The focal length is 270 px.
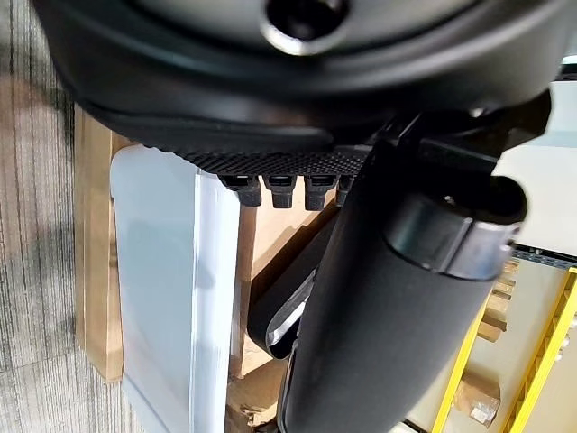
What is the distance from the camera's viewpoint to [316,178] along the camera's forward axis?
0.460ft

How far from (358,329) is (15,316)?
0.67m

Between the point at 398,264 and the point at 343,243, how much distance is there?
14mm

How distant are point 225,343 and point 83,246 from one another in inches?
17.61

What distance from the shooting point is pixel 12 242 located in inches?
17.38

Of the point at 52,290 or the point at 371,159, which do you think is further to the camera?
the point at 52,290

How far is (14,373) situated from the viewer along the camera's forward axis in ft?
1.60

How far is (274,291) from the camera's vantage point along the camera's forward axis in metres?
0.34

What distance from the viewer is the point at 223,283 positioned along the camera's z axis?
217 millimetres

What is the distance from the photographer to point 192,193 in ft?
0.71

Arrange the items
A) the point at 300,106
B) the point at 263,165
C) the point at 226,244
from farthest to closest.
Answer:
the point at 226,244 > the point at 263,165 > the point at 300,106

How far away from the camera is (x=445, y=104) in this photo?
0.05 meters

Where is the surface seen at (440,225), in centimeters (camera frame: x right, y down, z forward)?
(2.7, -0.1, 5.3)

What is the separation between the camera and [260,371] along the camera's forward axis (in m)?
0.38

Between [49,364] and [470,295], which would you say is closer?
[470,295]

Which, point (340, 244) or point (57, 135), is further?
point (57, 135)

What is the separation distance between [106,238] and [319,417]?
1.650ft

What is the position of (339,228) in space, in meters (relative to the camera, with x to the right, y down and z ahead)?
(0.009, 0.000, 0.070)

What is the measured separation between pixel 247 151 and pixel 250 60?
2.3cm

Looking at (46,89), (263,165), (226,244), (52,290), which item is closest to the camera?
(263,165)

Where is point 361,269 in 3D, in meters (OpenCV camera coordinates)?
(0.014, 0.009, 0.064)

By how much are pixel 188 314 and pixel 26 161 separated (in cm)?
43.3

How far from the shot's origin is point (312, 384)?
0.266 ft
